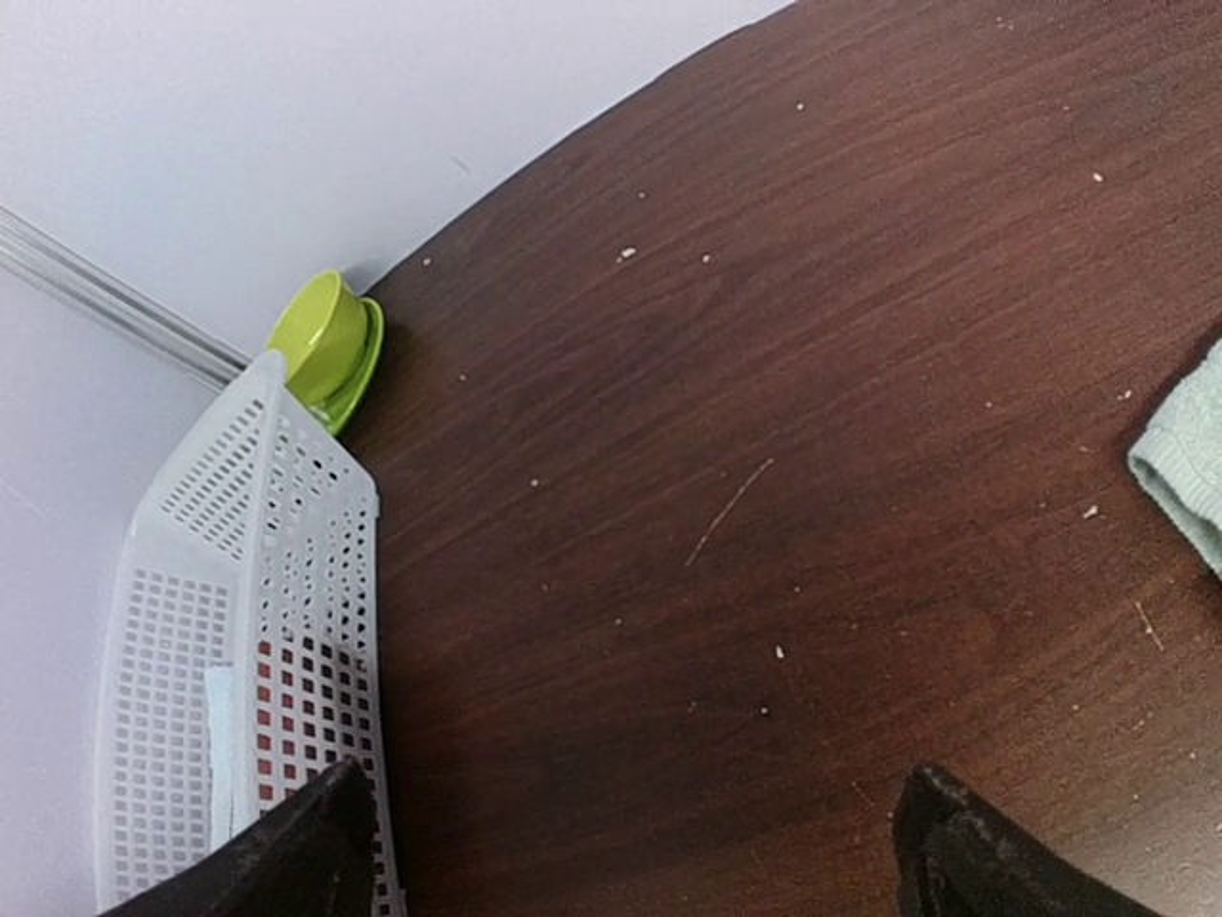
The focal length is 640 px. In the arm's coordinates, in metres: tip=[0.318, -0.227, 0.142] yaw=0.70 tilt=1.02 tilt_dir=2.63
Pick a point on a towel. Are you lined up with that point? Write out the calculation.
Towel: pixel (1177, 453)
Where the gripper would land if it went straight down: (826, 798)
Offset right in the image: about 0.138 m
Offset up in the image: about 0.085 m
Image right, in the arm's axes = (cos(yaw), sin(yaw)) = (cos(0.70), sin(0.70)) = (0.765, 0.644)
Image up, in the arm's axes = (-sin(yaw), cos(yaw)) = (-0.644, 0.765)
Move = offset right * image right + offset up * image up = 0.138 * (0.765, 0.644) + 0.085 * (-0.644, 0.765) = (0.051, 0.154) m
New position = tip + move = (0.318, -0.227) + (0.051, 0.154) = (0.369, -0.073) m
Length of the move = sqrt(0.051^2 + 0.154^2) = 0.162 m
Lined up (within 0.02 m)? 0.162 >= 0.02, so no
